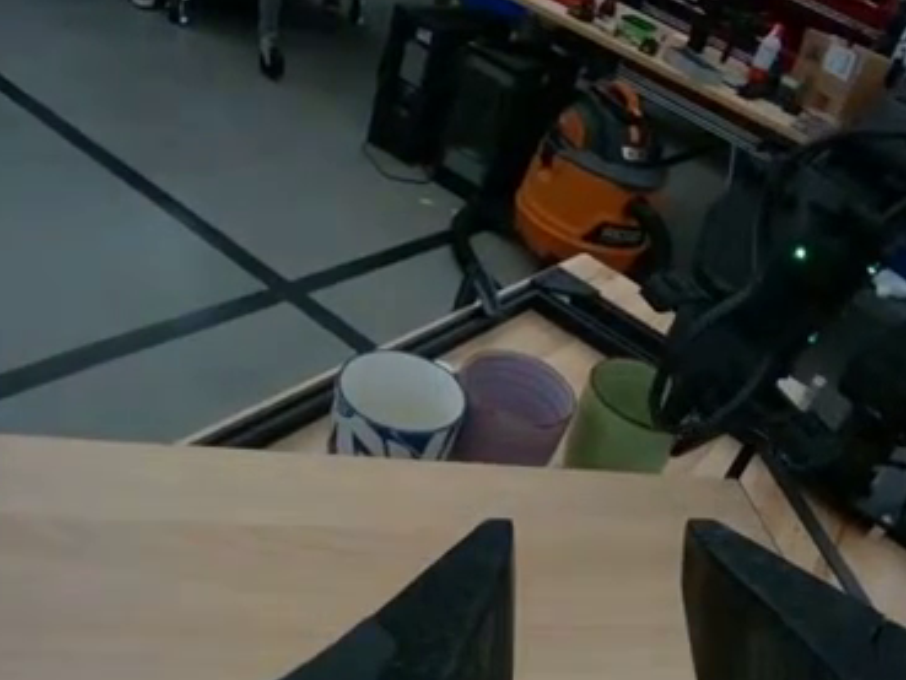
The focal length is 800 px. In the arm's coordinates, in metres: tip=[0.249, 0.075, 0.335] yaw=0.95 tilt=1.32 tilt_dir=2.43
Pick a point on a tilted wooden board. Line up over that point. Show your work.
Tilted wooden board: at (190, 565)
Where the gripper would land: below the picture
Offset right in the picture ≈ -0.093 m
Offset up in the picture ≈ 0.150 m
Picture right, in the arm's axes = (cos(yaw), sin(yaw)) = (cos(0.95), sin(0.95)) = (0.582, 0.813)
Picture up, in the arm's axes = (-sin(yaw), cos(yaw)) = (-0.813, 0.582)
Move = offset right × picture right + offset up × picture up = -0.093 × (0.582, 0.813) + 0.150 × (-0.813, 0.582) = (-0.176, 0.012) m
Goal = tip + move = (0.249, 0.075) + (-0.176, 0.012) = (0.073, 0.087) m
Distance to move = √((-0.176)² + 0.012²) = 0.176 m
Lined up already (within 0.02 m)? 0.176 ≥ 0.02, so no
